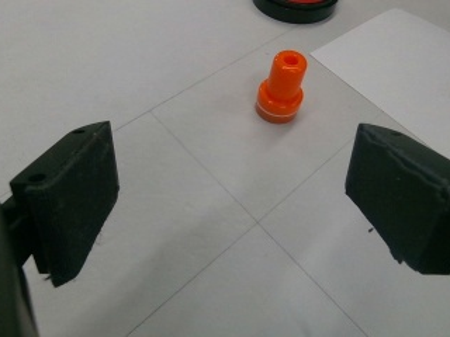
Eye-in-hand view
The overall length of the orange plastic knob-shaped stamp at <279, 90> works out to 4 centimeters.
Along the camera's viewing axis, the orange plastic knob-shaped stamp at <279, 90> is 17 centimeters out.
